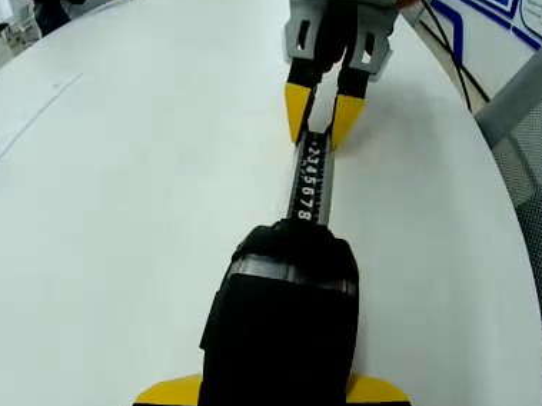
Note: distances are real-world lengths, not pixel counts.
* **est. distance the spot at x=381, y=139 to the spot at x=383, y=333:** 17.6 cm
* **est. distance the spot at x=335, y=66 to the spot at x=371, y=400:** 37.3 cm
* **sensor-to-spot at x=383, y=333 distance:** 15.0 cm
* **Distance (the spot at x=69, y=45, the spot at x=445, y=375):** 90.6 cm
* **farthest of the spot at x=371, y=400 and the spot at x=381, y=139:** the spot at x=381, y=139
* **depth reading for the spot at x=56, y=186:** 22.8 cm
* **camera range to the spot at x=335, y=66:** 35.8 cm
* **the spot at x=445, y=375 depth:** 13.1 cm
